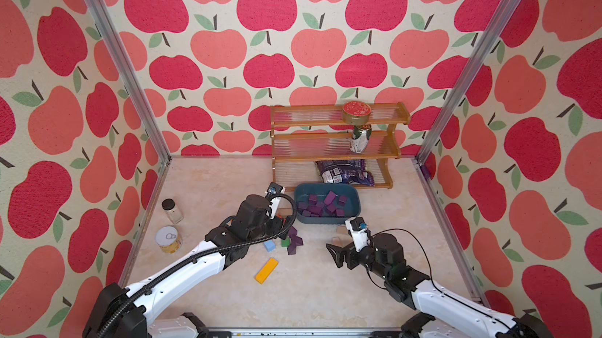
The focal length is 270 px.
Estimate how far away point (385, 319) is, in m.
0.803
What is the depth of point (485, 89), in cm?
88.2
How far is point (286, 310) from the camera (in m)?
0.821
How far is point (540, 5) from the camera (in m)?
0.697
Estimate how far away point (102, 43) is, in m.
0.837
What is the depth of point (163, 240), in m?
0.904
